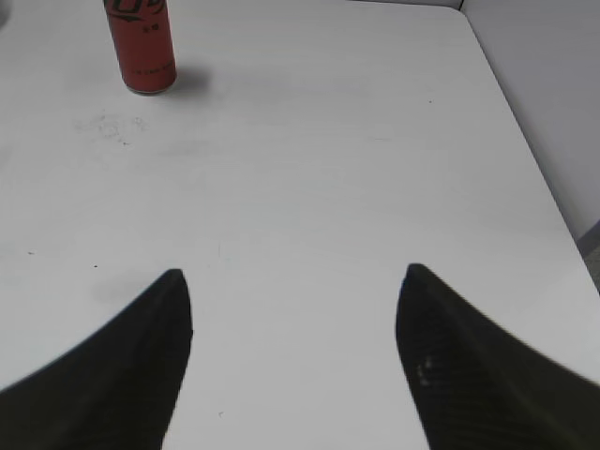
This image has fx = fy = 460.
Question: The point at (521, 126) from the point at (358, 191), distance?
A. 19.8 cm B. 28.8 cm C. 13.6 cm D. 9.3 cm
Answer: A

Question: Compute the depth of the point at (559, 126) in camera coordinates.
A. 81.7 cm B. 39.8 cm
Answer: B

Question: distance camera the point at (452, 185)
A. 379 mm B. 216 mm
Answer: A

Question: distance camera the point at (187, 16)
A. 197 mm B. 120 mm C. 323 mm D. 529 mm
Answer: D

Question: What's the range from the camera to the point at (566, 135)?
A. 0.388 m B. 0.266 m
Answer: A

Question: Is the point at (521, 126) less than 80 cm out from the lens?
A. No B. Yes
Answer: B

